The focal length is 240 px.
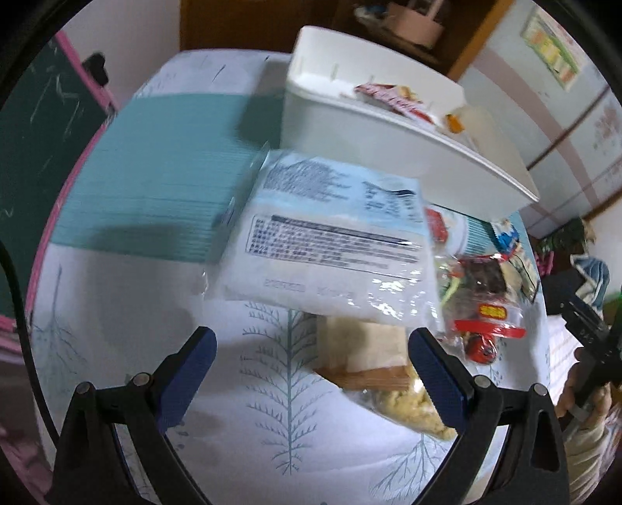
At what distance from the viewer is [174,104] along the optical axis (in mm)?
219

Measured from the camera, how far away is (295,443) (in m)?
0.122

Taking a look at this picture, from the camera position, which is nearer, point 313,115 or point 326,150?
point 313,115

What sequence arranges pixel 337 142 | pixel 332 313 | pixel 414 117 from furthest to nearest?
pixel 414 117 > pixel 337 142 > pixel 332 313

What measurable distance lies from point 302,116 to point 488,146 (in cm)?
31.5

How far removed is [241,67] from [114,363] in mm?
407

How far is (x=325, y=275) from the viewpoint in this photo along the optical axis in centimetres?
12.6

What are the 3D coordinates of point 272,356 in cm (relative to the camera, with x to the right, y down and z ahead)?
(-2.5, 6.7, 14.4)

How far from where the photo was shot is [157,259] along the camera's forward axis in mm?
149

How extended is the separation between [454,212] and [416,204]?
131 mm

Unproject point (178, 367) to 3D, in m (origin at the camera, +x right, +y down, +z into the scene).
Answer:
(-0.048, 0.041, 0.070)

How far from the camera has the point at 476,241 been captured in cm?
24.2

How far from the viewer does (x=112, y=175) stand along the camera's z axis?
0.538 feet

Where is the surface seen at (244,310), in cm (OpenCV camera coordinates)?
(-4.4, 3.9, 15.2)

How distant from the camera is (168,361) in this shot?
7.2cm

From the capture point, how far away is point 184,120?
210 millimetres

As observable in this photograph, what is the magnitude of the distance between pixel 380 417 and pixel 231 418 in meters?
0.107

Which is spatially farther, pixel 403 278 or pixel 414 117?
pixel 414 117

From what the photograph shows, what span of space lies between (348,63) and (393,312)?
0.358 meters

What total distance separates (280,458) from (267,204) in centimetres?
16.7

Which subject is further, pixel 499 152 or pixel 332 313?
pixel 499 152

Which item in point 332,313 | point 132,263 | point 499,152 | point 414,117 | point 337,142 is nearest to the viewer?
point 332,313

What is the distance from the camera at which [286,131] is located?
17.7cm
